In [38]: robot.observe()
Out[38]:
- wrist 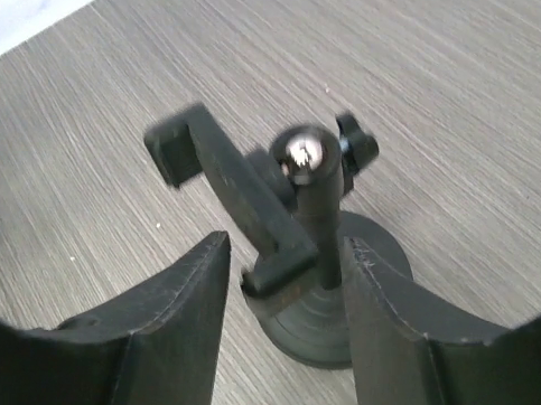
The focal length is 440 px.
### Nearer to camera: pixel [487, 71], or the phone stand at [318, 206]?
phone stand at [318, 206]

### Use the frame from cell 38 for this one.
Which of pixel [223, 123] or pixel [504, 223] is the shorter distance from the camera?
pixel [504, 223]

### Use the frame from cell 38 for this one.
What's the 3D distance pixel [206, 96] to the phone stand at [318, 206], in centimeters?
27.5

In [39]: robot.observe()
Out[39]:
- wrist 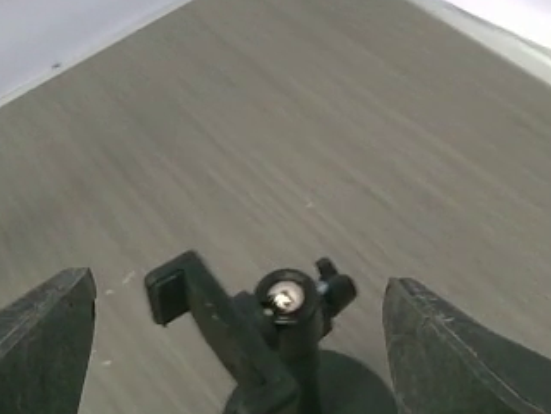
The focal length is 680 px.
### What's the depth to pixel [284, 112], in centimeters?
57.4

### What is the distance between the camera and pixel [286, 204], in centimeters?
51.5

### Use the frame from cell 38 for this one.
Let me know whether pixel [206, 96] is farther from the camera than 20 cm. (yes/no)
yes

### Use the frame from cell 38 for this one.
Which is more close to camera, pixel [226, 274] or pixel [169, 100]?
pixel [226, 274]

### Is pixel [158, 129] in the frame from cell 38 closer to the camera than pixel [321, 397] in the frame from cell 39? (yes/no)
yes

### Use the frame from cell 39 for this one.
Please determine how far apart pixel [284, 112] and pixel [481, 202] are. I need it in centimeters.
17.8

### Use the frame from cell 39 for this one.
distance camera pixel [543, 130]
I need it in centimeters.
53.4

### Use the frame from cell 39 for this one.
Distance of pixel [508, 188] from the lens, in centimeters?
50.4

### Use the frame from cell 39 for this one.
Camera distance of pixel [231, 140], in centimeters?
56.0

